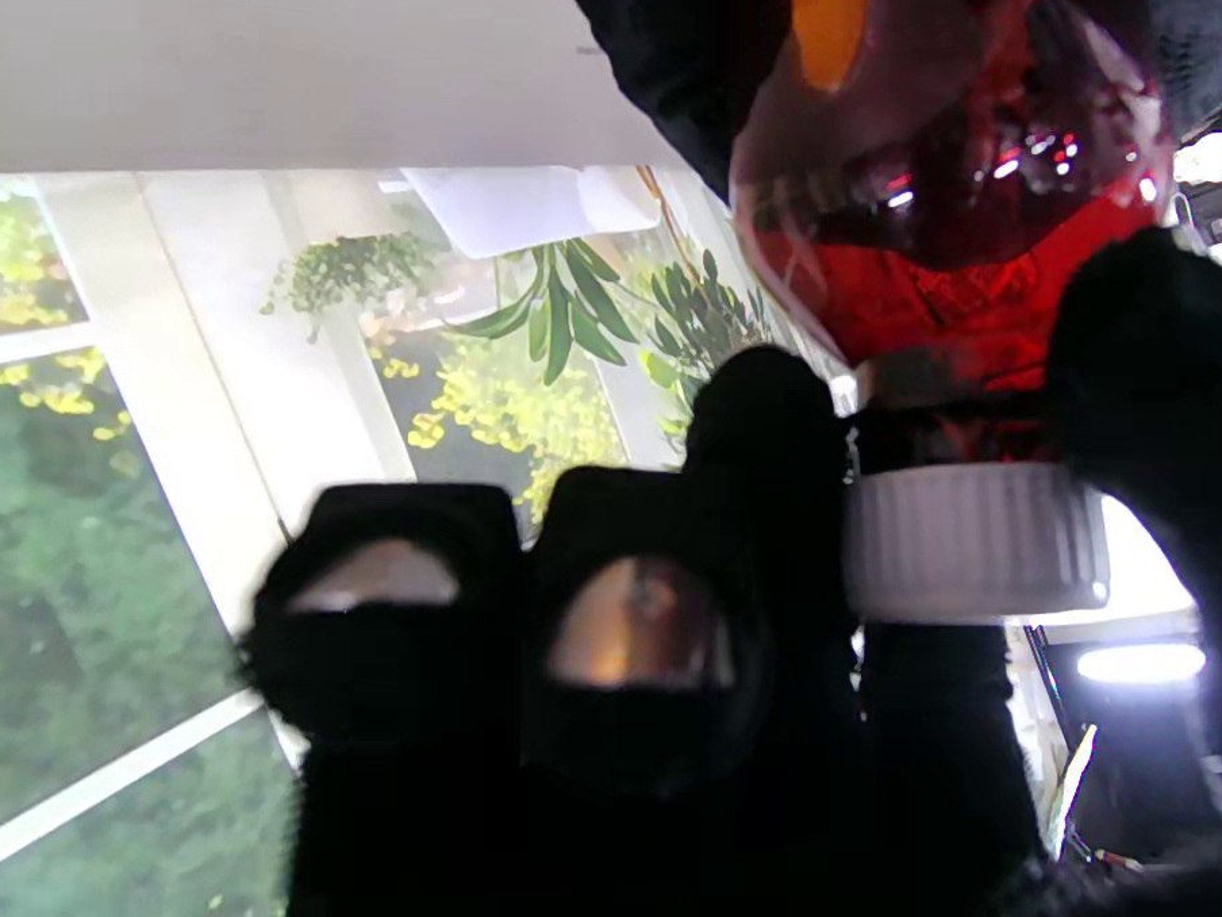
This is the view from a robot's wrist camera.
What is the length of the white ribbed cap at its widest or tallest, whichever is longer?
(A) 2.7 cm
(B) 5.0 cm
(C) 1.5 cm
A
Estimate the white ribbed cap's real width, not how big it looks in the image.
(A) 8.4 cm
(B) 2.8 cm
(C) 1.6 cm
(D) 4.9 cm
C
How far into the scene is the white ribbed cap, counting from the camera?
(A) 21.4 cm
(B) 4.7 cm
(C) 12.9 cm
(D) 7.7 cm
D
